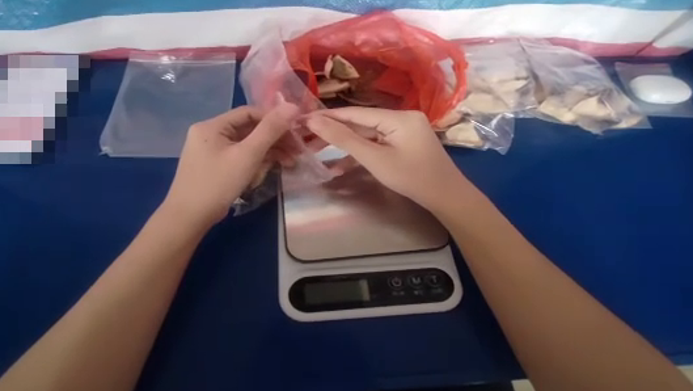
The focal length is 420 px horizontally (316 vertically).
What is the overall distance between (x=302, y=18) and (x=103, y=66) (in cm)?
25.2

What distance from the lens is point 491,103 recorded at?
41.7 centimetres

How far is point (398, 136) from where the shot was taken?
0.282 m

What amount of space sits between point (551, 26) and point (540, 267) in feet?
1.280

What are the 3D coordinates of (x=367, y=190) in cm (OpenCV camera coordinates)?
(1.9, -0.8, 40.7)

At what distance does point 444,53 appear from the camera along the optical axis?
37.7 cm

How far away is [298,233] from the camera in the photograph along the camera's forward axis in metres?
0.337

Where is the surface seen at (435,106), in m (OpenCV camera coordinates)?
(0.089, -0.116, 0.400)

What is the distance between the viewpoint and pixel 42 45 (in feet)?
1.316

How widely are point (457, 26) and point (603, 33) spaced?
7.63 inches

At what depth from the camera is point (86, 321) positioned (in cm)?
26.8

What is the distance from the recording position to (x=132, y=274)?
27.3 centimetres

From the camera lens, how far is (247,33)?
1.351 feet

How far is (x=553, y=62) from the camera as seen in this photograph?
432 mm

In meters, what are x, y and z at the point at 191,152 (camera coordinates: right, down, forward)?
(-0.109, -0.039, 0.291)
